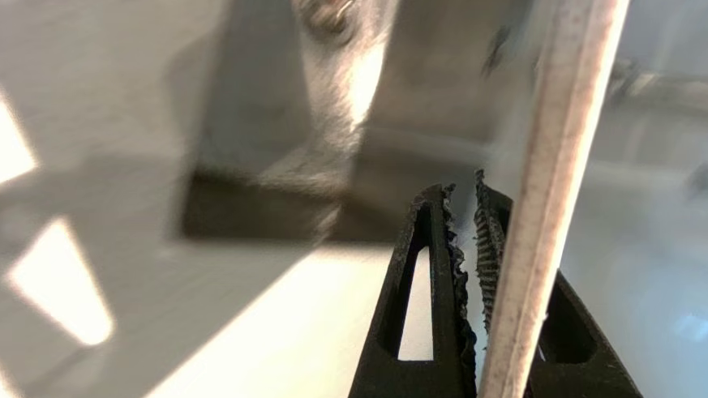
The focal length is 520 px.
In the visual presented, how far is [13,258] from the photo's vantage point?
26.8 cm

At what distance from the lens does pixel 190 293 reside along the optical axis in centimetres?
34.7

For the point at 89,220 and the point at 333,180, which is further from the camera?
the point at 333,180

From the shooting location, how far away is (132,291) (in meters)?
0.318

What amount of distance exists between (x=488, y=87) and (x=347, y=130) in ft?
0.653

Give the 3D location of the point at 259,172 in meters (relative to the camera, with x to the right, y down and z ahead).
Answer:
(-0.110, -0.031, 0.634)

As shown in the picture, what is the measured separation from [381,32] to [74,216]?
1.729ft

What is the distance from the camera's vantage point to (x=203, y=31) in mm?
312

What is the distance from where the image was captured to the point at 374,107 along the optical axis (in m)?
0.737

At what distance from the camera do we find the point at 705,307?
56.6 centimetres

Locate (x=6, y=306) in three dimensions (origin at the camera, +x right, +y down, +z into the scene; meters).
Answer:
(-0.168, 0.053, 0.272)

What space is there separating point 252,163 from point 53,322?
13.87 inches

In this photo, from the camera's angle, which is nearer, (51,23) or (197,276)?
(51,23)

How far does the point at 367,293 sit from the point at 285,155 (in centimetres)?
24.1

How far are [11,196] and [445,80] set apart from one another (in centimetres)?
52.6

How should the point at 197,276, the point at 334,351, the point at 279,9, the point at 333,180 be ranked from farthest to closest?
the point at 333,180 > the point at 279,9 > the point at 334,351 > the point at 197,276

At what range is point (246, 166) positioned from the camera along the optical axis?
61.8cm

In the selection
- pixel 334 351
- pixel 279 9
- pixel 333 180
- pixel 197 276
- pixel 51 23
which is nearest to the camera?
pixel 51 23

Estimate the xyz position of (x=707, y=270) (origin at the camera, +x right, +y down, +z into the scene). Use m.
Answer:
(0.418, 0.084, 0.567)

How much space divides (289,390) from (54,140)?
0.271 meters

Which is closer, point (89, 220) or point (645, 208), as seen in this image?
point (89, 220)

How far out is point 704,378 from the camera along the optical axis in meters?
0.561

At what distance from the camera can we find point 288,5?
0.608 metres
